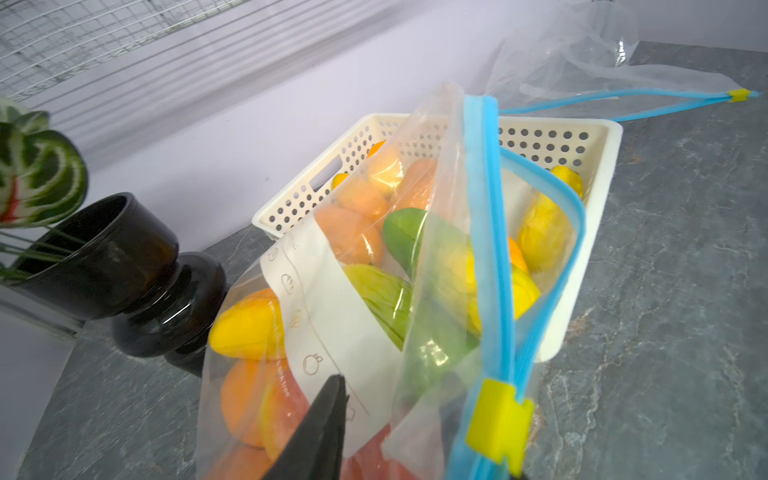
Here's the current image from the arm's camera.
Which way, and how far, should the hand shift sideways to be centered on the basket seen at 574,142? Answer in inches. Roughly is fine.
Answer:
right 8 inches
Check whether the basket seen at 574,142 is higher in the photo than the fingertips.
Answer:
yes
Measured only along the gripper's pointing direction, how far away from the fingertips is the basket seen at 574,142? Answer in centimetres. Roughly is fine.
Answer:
25 centimetres
